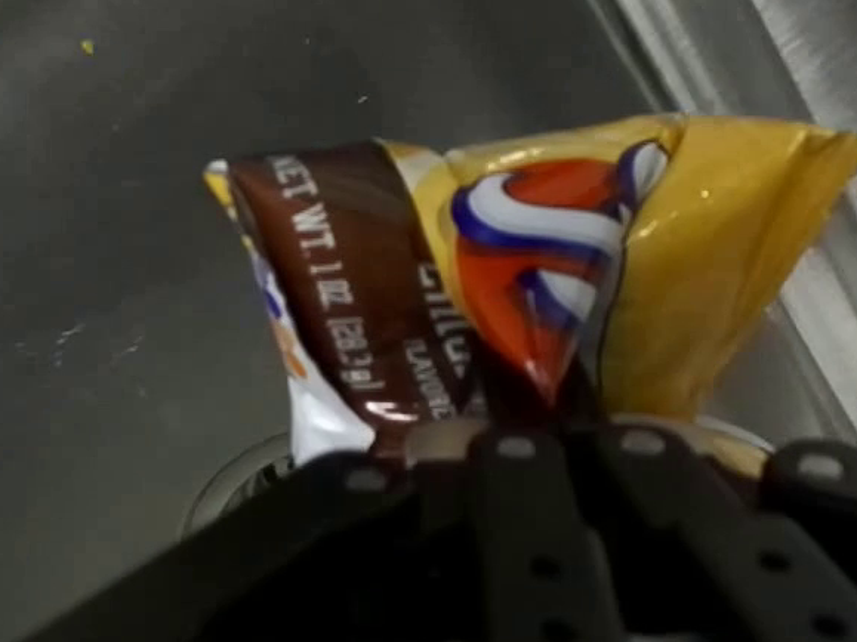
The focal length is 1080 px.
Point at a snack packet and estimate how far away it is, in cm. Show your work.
Pixel: (597, 246)
Edge pixels: (270, 313), (810, 242)
Span in pixels = √((810 − 270)² + (313 − 242)²) = 545 px
Actual span ≈ 7.5 cm
Depth = focal length × actual span / span in pixels = 1080 × 7.5 / 545 = 14.9 cm
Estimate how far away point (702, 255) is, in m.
0.14
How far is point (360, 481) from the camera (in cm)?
12.1
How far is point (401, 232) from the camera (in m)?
0.15
